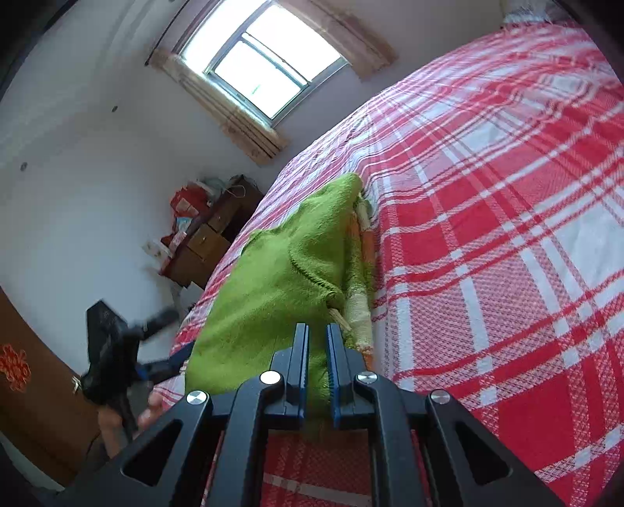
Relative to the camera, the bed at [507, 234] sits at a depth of ten centimetres.
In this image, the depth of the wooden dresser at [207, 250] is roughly one hundred sixty-nine centimetres.
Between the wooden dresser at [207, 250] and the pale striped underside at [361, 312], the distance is one hundred seventy-seven centimetres.
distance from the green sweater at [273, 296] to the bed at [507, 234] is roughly sixteen centimetres
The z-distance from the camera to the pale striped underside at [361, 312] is fourteen centimetres.
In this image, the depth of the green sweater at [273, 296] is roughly seventeen centimetres.
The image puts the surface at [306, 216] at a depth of twenty-three centimetres.
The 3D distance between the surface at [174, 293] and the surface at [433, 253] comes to two hundred twenty centimetres.
